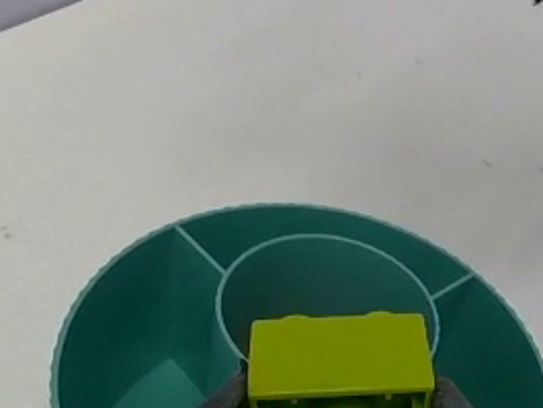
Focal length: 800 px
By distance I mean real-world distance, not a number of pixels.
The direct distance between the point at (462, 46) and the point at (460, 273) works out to thirty-seven centimetres.
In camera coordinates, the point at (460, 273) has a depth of twenty-eight centimetres.
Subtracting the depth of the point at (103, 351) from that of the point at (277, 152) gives twenty-one centimetres.
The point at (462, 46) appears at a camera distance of sixty-one centimetres.
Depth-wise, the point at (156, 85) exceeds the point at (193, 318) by twenty-two centimetres.
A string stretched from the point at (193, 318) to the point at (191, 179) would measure seventeen centimetres.
